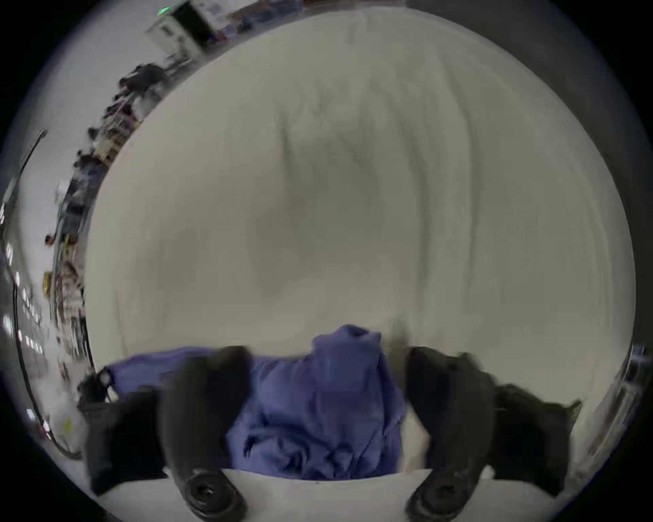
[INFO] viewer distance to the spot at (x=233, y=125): 20.7 centimeters
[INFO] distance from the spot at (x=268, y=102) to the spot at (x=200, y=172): 13.5 centimeters
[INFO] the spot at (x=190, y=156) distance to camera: 21.8 centimeters
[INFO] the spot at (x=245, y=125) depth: 20.4 centimeters
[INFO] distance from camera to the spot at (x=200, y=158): 21.3 centimeters
